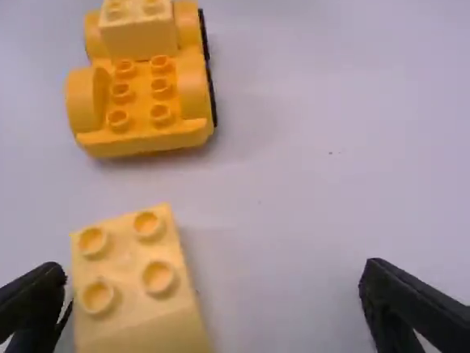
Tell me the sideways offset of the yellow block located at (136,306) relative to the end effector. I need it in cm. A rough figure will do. Left 2 centimeters.
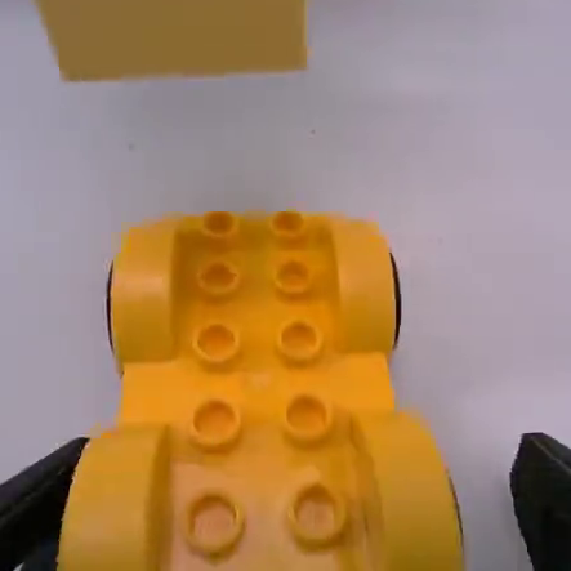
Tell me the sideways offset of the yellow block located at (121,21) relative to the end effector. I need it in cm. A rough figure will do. Left 2 centimeters.
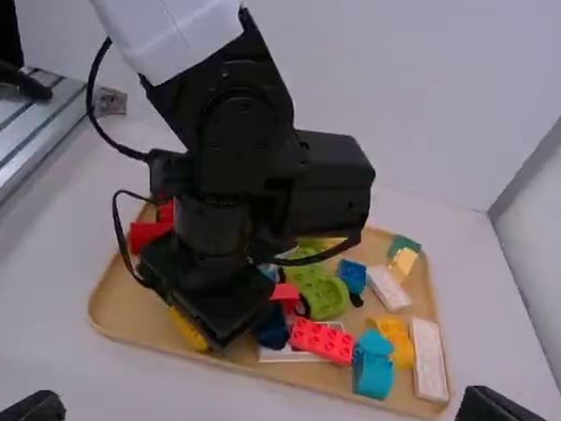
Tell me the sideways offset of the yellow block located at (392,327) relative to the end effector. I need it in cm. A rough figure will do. Right 14 centimeters.
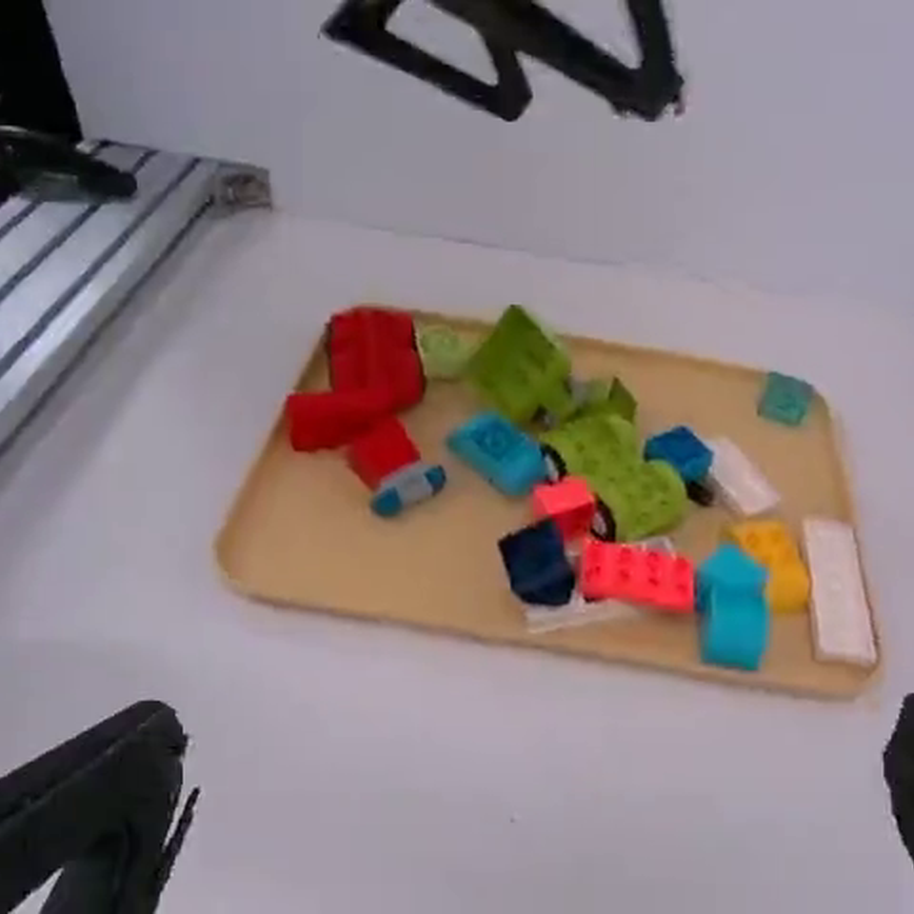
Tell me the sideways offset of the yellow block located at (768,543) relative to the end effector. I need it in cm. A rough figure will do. Right 14 centimeters.
